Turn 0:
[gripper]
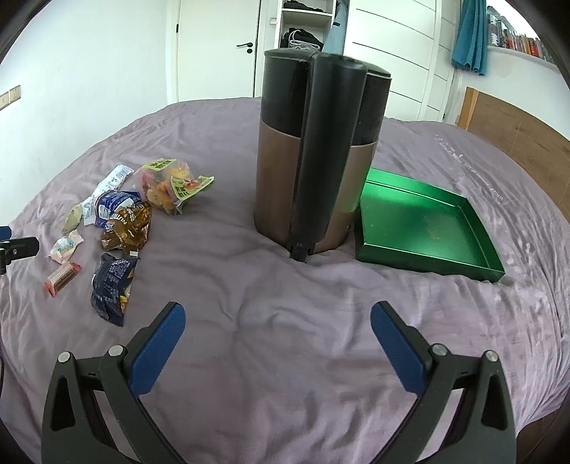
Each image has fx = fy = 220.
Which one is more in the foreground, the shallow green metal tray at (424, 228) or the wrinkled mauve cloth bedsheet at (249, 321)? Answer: The wrinkled mauve cloth bedsheet.
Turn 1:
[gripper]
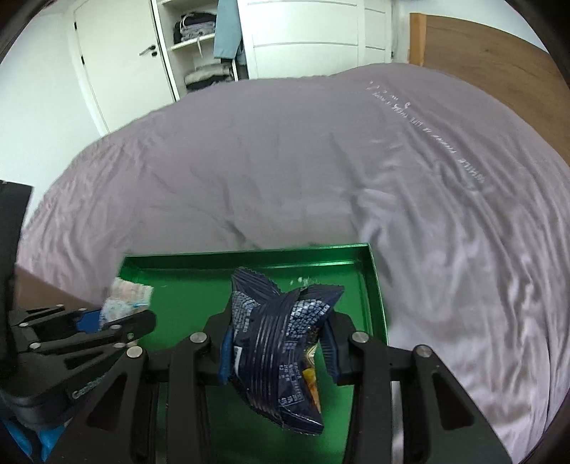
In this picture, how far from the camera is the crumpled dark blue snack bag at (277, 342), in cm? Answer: 7.7 centimeters.
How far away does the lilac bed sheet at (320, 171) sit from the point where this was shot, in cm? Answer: 29.8 centimeters.
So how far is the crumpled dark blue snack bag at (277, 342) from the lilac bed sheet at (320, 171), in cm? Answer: 26.6 centimeters.
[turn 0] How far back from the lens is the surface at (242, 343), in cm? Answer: 16.4 centimeters.
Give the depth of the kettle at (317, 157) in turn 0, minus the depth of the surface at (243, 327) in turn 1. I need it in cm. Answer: 4.0 centimeters.
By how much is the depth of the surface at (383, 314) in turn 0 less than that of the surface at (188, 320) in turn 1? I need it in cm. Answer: 11.7 centimeters.
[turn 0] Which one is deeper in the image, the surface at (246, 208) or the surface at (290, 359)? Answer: The surface at (246, 208).
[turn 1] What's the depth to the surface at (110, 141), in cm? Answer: 63.3 centimeters.
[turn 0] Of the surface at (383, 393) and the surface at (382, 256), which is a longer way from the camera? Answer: The surface at (382, 256).
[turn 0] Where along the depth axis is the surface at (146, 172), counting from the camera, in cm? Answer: 25.2 centimeters.
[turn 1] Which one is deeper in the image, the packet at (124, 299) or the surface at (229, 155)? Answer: The surface at (229, 155).
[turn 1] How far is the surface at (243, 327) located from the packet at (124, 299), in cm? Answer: 11.1 centimeters.
